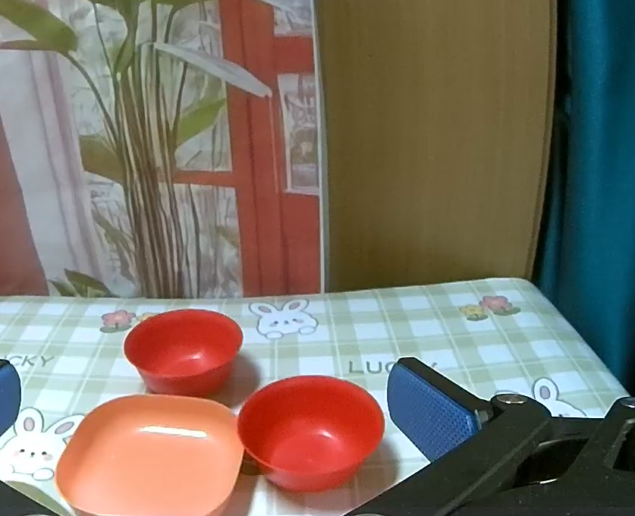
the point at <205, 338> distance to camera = 23 in
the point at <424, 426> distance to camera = 5 in
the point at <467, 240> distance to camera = 31 in
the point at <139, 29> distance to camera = 23 in
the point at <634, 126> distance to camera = 24 in
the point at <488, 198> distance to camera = 30 in
